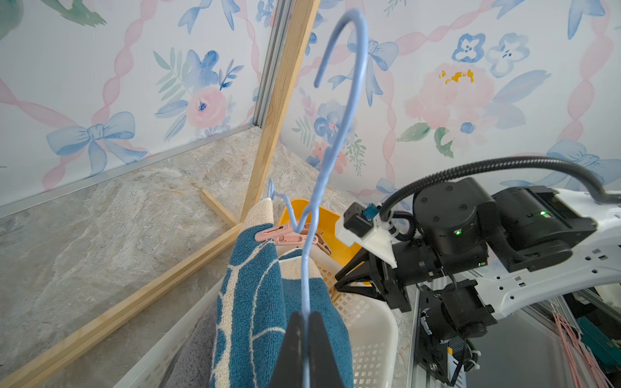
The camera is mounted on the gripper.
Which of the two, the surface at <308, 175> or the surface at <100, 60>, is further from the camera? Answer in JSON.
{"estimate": "surface at <308, 175>"}
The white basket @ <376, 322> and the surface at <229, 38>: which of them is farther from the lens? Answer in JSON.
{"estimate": "surface at <229, 38>"}
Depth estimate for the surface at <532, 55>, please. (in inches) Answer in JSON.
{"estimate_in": 18.3}
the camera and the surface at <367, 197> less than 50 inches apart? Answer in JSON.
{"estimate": true}
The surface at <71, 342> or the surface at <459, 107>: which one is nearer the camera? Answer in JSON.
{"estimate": "surface at <71, 342>"}
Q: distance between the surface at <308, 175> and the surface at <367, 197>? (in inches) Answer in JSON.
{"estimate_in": 9.4}
